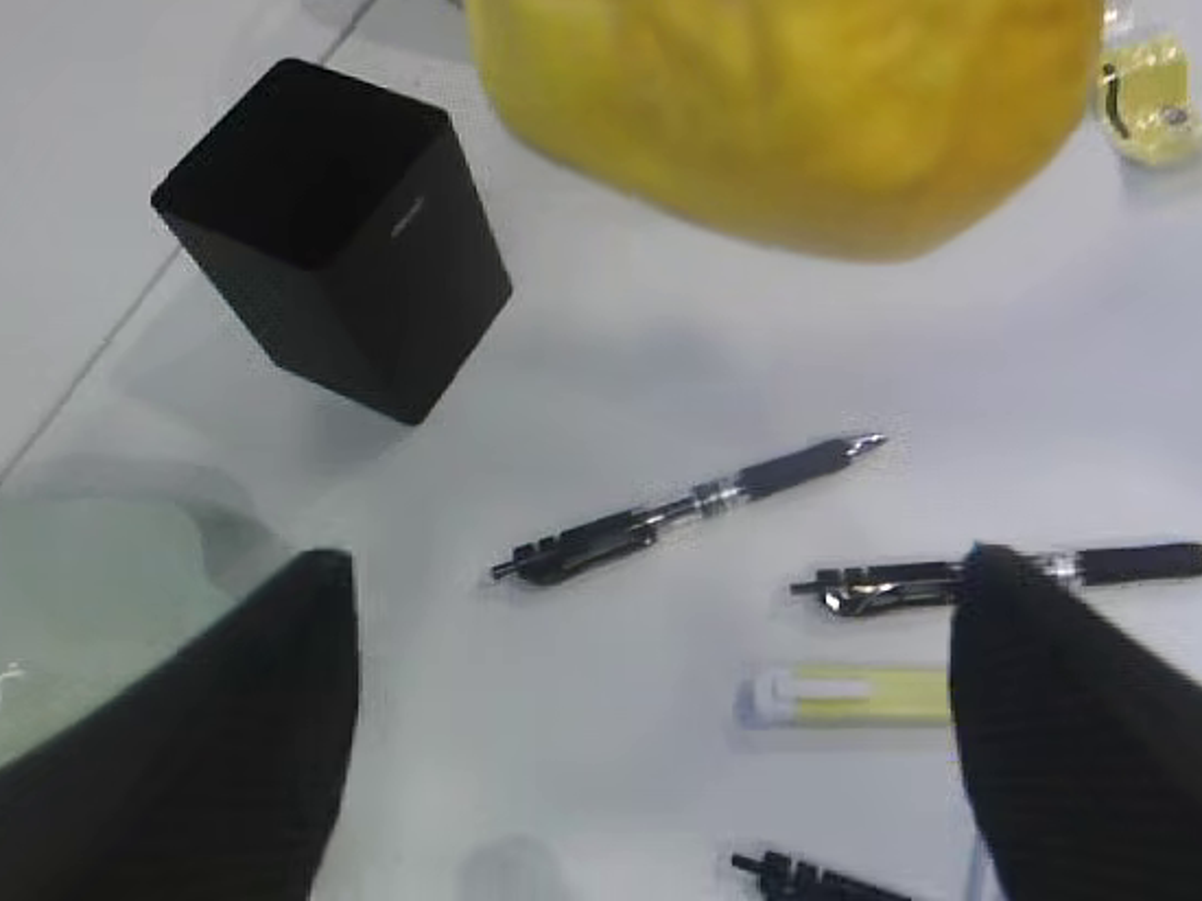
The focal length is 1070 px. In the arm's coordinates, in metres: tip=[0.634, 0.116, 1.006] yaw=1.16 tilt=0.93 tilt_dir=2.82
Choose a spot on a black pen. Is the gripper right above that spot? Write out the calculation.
Black pen: pixel (551, 560)
Going straight down, the gripper lands at: (734, 871)
Offset right in the picture: about -0.059 m
Offset up in the picture: about 0.094 m
Picture right, in the arm's axes = (cos(yaw), sin(yaw)) = (cos(1.16), sin(1.16)) = (0.399, 0.917)
Picture up, in the arm's axes = (-sin(yaw), cos(yaw)) = (-0.917, 0.399)
Move = offset right * picture right + offset up * picture up = -0.059 * (0.399, 0.917) + 0.094 * (-0.917, 0.399) = (-0.110, -0.017) m
Goal = tip + move = (0.634, 0.116) + (-0.110, -0.017) = (0.524, 0.099) m
Distance to move = sqrt((-0.110)^2 + (-0.017)^2) = 0.111 m
Lined up (within 0.02 m)? 0.111 >= 0.02, so no
